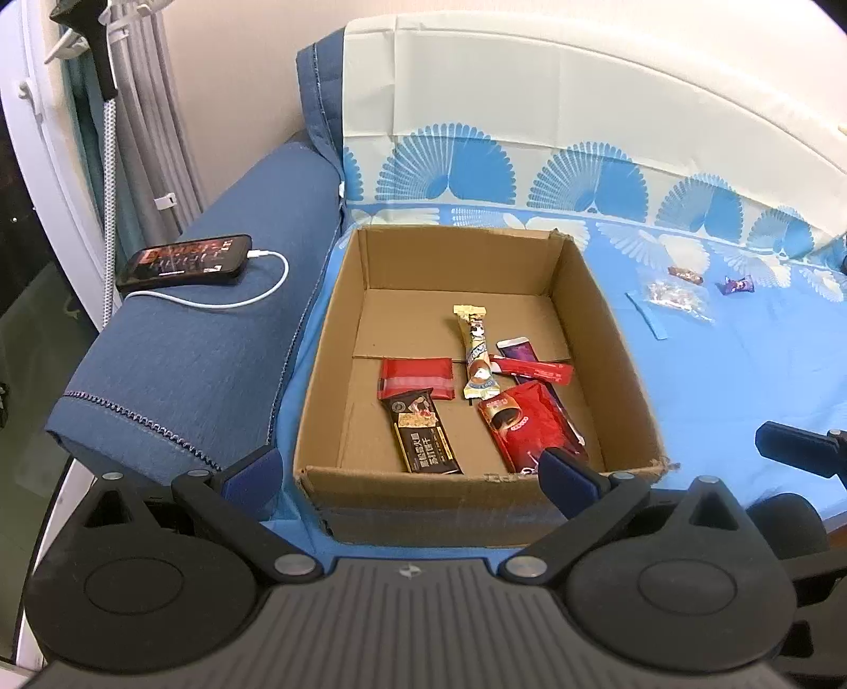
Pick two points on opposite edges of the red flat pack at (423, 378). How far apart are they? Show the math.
Physical size ~ 8.4 cm
Endpoints: (379, 379), (455, 378)
Apparent size = sqrt((455 - 379)**2 + (379 - 378)**2) = 76 px
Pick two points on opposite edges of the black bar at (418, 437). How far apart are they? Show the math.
Physical size ~ 4.5 cm
Endpoints: (400, 445), (444, 428)
Apparent size = sqrt((444 - 400)**2 + (445 - 428)**2) = 47 px
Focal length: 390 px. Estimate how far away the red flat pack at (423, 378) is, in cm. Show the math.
Depth = focal length * physical size / apparent size = 390 * 8.4 / 76 = 43.1 cm
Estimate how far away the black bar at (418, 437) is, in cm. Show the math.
Depth = focal length * physical size / apparent size = 390 * 4.5 / 47 = 37.3 cm
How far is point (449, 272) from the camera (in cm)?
52.6
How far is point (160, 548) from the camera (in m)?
0.055
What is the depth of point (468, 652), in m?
0.041
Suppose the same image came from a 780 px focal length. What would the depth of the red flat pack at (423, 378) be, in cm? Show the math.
Depth = focal length * physical size / apparent size = 780 * 8.4 / 76 = 86.2 cm
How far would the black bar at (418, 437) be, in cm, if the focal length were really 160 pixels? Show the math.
Depth = focal length * physical size / apparent size = 160 * 4.5 / 47 = 15.3 cm
